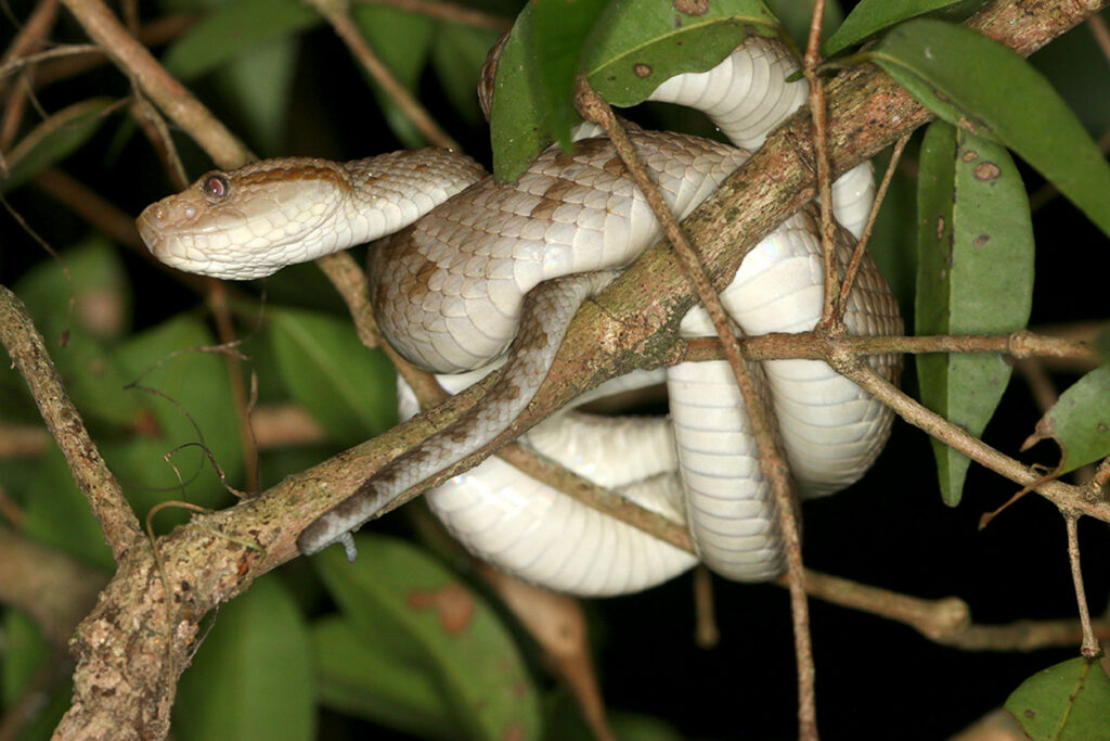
**Width of the green leaf at 969,278 please. Report lengths in cm. Number only.**
2.5

**What's your best estimate of how long the green leaf at 969,278 is in cm? Number only.**
8.3

**How far into the scene is the green leaf at 969,278, counting from the camera in cm? Number only.**
33.6

